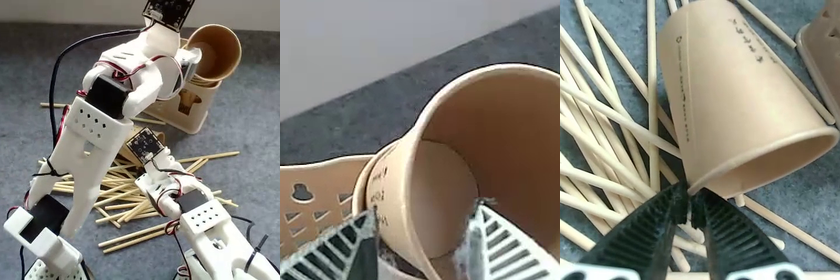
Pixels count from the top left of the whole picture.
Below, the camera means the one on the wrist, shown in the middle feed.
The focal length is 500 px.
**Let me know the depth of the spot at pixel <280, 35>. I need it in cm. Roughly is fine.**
About 41 centimeters

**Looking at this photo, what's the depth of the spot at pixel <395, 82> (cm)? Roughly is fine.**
About 51 centimeters

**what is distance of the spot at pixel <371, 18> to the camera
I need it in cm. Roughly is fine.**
About 45 centimeters

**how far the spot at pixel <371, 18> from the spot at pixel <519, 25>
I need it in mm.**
About 195 millimeters

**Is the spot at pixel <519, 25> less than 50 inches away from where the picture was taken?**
Yes

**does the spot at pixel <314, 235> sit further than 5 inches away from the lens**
Yes

